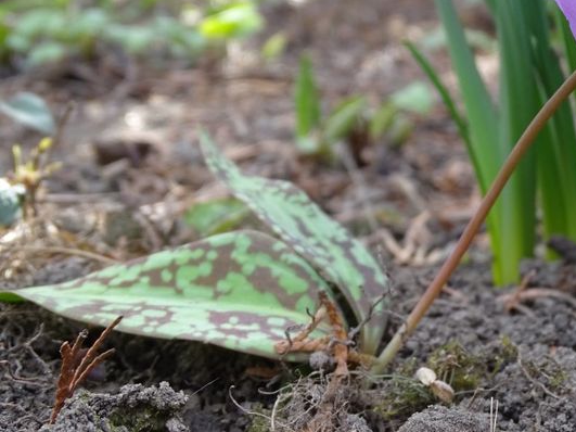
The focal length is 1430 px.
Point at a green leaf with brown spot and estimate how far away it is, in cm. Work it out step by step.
Location: (311, 240)
Endpoints: (201, 136), (383, 309)
Size in pixels = sqrt((383 - 201)^2 + (309 - 136)^2) = 251 px
True size: about 4.9 cm
Distance from the camera = focal length * true size / size in pixels = 1430 * 4.9 / 251 = 27.9 cm
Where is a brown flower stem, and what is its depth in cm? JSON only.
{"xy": [481, 215], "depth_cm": 24.3}
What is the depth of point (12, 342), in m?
0.271
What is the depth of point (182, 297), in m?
0.267
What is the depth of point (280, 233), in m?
0.273
